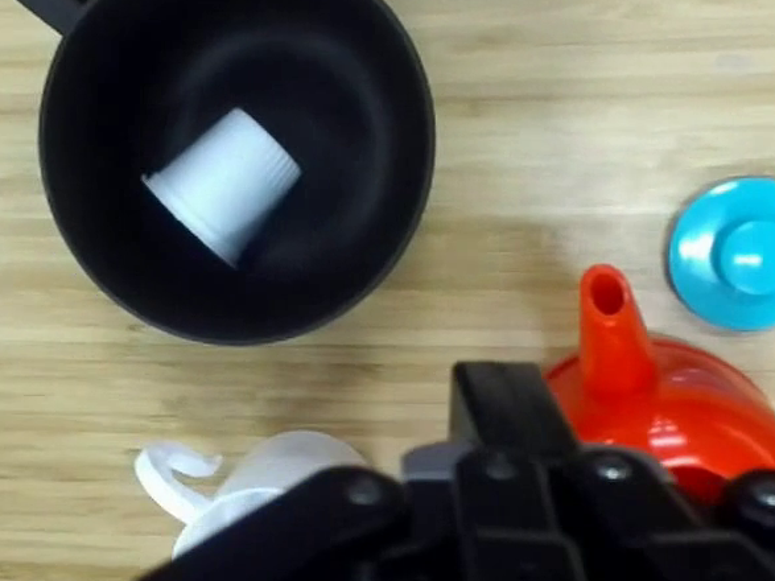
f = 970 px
What would you say the width of the white cup at pixel (x=221, y=188) is? A rough figure will do. Maybe 0.05 meters.
